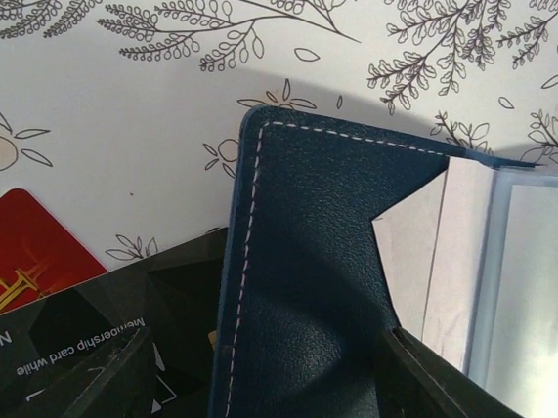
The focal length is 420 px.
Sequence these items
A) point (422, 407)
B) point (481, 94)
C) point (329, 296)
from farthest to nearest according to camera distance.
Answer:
point (481, 94) → point (329, 296) → point (422, 407)

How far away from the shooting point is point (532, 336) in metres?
0.114

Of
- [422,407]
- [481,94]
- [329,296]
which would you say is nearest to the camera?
[422,407]

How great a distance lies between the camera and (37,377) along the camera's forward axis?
9.3 cm

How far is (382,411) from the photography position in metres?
0.091

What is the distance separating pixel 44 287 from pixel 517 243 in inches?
4.64

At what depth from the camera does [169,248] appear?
10.1 centimetres

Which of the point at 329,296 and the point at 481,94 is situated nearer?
the point at 329,296

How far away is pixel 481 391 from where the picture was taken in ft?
0.213

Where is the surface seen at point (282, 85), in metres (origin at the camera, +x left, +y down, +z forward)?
(-0.001, -0.031, 0.104)

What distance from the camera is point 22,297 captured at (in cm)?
9.2

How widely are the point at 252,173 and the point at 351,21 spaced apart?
0.174 feet

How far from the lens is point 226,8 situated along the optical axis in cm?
9.9

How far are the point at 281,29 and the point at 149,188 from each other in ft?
0.166

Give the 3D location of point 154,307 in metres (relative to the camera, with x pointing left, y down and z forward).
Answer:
(0.029, 0.023, 0.099)

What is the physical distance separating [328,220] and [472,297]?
5.2 centimetres

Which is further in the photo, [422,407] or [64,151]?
[64,151]

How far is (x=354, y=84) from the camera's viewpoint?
0.109m

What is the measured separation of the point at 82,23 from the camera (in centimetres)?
9.1

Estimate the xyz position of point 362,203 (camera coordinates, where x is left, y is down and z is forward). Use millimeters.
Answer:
(-18, -1, 92)

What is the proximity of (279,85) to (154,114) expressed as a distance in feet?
0.102

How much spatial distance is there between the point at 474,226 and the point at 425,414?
57 millimetres

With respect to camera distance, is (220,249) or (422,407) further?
(220,249)
